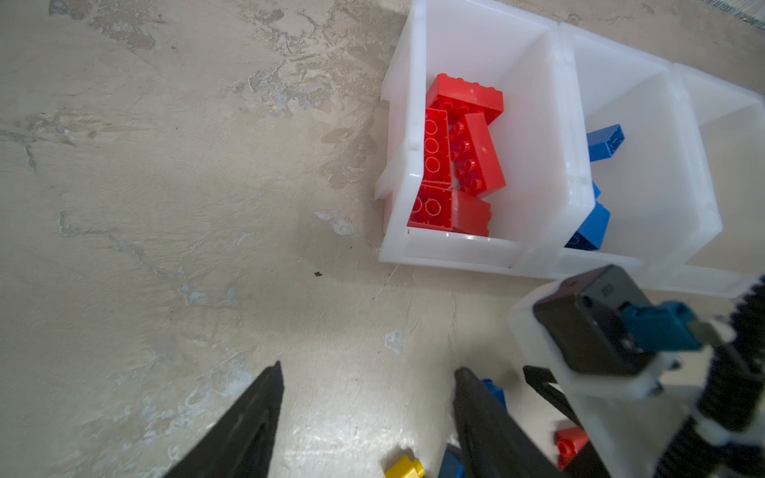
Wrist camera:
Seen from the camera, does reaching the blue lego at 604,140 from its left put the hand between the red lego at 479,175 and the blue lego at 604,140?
yes

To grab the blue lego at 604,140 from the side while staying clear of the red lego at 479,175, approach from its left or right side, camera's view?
right

